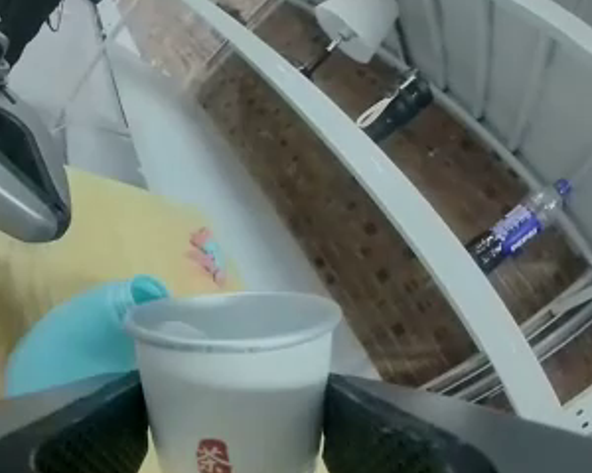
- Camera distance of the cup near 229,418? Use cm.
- Looks like 6.9 cm.
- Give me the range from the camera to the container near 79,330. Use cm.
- Roughly 11.1 cm.
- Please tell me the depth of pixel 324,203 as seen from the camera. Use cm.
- It's about 120.9 cm away.
